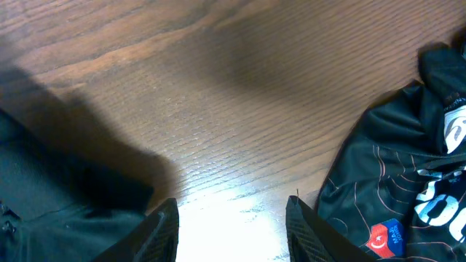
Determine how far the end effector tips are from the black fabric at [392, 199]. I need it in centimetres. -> 19.8
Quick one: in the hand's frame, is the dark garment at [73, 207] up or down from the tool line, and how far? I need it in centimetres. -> down 7.0
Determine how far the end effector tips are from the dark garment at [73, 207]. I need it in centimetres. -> 17.0
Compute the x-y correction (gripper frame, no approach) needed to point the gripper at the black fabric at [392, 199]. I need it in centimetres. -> right 15.0, down 7.9
